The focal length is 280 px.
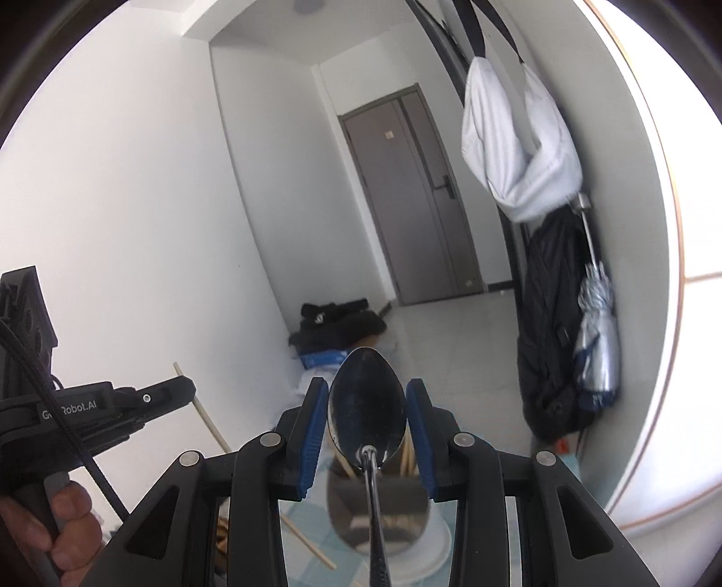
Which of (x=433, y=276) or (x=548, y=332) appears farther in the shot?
(x=433, y=276)

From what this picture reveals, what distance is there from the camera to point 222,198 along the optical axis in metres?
1.143

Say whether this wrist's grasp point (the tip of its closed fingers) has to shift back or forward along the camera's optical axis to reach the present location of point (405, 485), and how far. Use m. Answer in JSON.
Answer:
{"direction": "forward", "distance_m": 0.102}

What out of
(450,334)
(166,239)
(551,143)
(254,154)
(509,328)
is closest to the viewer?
(551,143)

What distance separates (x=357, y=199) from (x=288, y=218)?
105.2 cm

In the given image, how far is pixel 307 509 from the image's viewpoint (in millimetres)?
367

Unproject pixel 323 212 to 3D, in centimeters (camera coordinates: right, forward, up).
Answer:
(-33.8, 194.8, 74.2)

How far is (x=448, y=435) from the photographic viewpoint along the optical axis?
0.080 metres

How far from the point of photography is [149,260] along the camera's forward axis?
0.812 metres

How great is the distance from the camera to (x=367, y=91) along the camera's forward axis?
200.3cm

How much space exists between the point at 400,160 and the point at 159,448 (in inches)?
102.67

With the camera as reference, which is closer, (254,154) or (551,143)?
(551,143)

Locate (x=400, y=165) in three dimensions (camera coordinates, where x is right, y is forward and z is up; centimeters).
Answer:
(27.6, 222.6, 132.2)

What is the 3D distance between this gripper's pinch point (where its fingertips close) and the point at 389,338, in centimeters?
187.8

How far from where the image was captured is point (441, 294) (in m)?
2.570

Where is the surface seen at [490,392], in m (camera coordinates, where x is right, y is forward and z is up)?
(0.541, 1.121, -0.352)

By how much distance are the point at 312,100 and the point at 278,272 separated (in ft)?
5.820

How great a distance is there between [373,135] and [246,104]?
1.261 metres

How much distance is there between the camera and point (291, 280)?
1562 millimetres

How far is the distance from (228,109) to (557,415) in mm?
1967

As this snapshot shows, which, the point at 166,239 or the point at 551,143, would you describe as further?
the point at 166,239

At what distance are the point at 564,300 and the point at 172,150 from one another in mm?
1498

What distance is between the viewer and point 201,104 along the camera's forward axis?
972mm

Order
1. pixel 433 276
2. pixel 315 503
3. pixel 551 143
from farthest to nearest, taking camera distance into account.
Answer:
pixel 433 276 → pixel 315 503 → pixel 551 143

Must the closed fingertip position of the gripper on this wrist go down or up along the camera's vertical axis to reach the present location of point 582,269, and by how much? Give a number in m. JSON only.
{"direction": "up", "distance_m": 0.107}

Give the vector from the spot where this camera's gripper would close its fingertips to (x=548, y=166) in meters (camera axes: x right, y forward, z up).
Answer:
(0.246, 0.156, 0.239)

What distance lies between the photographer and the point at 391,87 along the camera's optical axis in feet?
6.274
